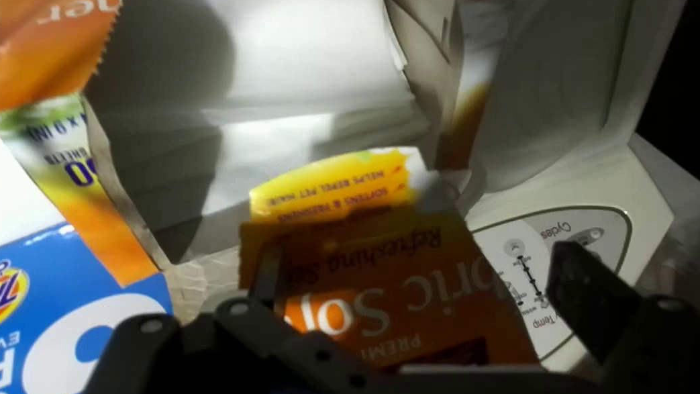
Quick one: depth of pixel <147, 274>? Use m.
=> 0.214 m
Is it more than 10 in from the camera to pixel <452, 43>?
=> Nope
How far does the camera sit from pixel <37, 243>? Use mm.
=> 319 mm
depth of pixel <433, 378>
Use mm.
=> 95 mm
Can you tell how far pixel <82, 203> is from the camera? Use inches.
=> 6.8 in
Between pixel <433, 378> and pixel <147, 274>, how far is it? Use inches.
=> 6.3 in
